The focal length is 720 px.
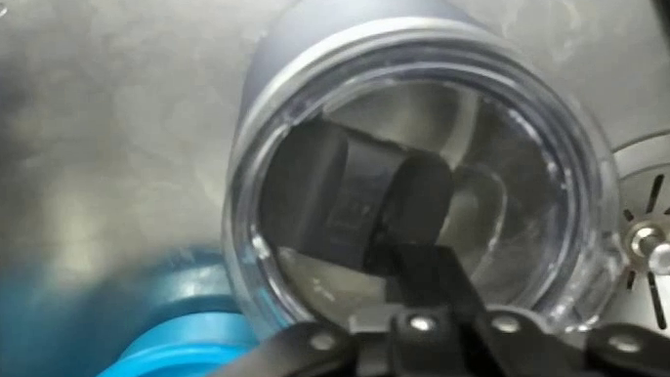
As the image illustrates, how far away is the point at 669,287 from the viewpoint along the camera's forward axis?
30.8 cm

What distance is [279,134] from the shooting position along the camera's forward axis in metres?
0.169

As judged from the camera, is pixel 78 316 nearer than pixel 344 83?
No

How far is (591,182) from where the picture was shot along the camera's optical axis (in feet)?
0.577

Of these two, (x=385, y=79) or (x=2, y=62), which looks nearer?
(x=385, y=79)

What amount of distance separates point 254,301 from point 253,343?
0.342 feet

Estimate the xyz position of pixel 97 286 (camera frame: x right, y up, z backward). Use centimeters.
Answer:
(-10.0, -4.1, -29.5)

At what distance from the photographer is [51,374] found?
29.9cm

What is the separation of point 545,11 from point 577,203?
0.107 metres

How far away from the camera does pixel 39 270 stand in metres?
0.287

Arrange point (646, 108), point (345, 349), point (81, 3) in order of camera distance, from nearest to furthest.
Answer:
point (345, 349), point (81, 3), point (646, 108)

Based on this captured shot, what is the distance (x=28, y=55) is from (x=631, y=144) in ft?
0.750

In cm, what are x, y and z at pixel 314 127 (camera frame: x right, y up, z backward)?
(-0.5, 1.4, -17.0)

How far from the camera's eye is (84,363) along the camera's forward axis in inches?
11.98

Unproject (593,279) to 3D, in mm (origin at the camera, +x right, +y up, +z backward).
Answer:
(64, -23, -182)

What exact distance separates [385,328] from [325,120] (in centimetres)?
5.6

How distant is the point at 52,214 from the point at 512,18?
19.1 cm

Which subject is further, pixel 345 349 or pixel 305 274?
pixel 305 274

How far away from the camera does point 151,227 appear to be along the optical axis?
0.286 m

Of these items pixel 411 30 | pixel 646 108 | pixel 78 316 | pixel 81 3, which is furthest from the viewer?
pixel 78 316

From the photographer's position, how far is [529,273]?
0.185 metres

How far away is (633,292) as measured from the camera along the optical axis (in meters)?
0.307

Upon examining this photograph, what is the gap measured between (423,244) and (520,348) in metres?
0.051
